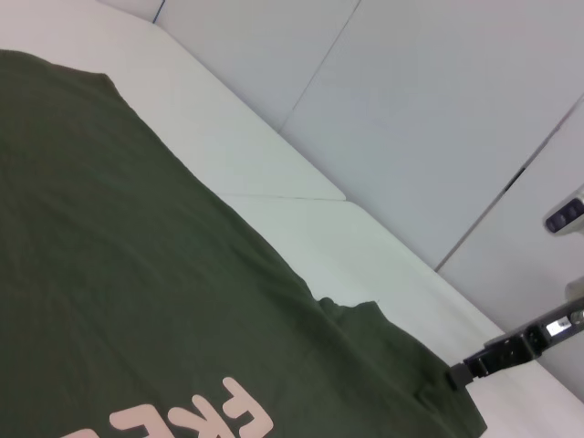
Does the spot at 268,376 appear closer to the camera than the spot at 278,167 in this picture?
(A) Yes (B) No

A

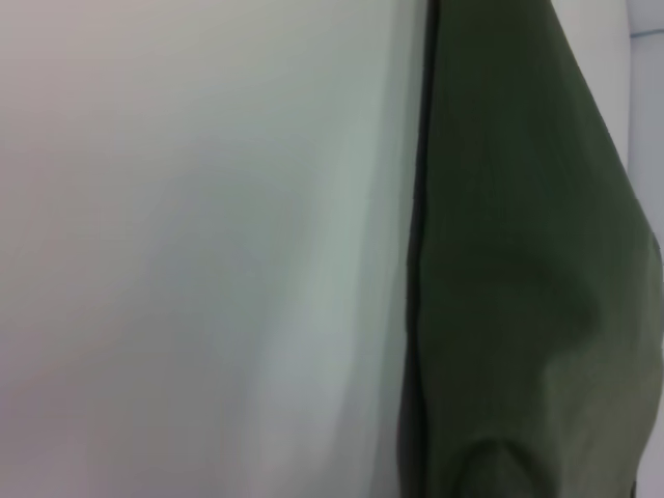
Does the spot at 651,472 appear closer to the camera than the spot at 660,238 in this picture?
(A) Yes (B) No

A

